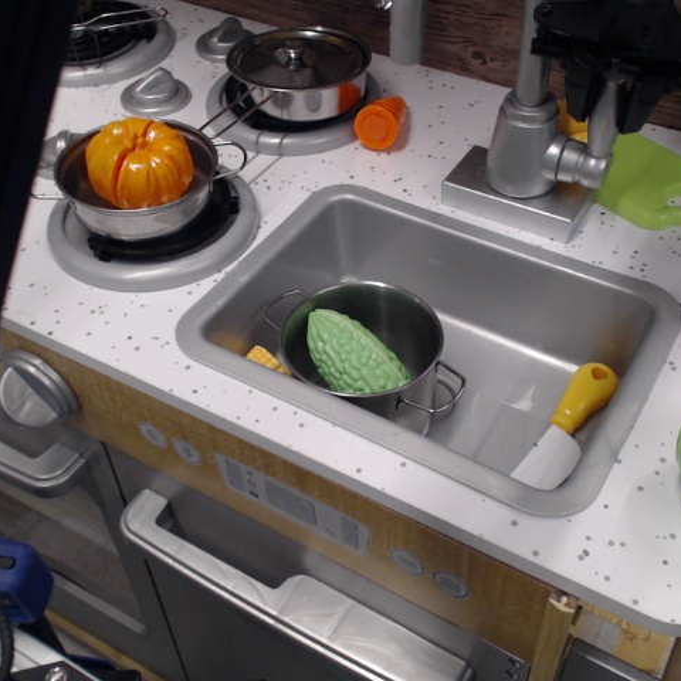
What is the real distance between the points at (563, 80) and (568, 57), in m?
0.017
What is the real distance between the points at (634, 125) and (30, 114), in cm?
40.6
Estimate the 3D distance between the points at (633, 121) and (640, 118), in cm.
0.5
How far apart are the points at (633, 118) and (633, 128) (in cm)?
0.9
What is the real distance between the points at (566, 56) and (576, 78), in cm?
1.6
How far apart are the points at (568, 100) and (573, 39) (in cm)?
3.9
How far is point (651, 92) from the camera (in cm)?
46.8
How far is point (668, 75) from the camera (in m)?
0.460
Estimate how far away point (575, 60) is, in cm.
47.0
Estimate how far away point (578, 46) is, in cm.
47.1
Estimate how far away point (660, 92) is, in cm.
46.5
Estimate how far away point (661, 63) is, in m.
0.460
